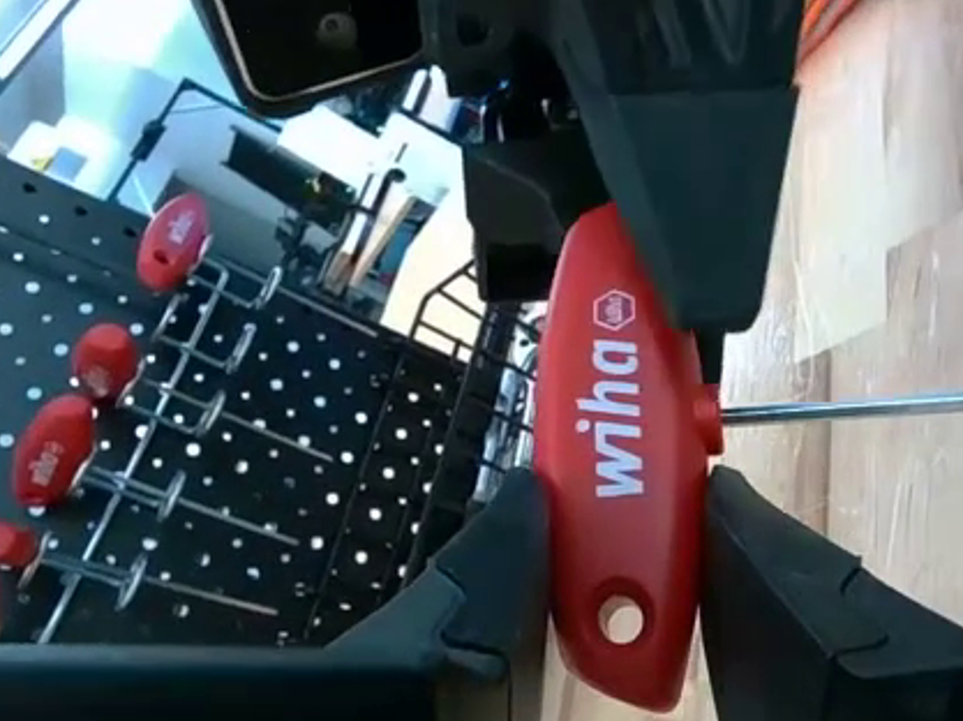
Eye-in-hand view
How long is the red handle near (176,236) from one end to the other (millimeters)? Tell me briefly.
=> Around 51 millimeters, longest side.
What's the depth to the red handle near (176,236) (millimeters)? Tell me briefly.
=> I'd say 369 millimeters.
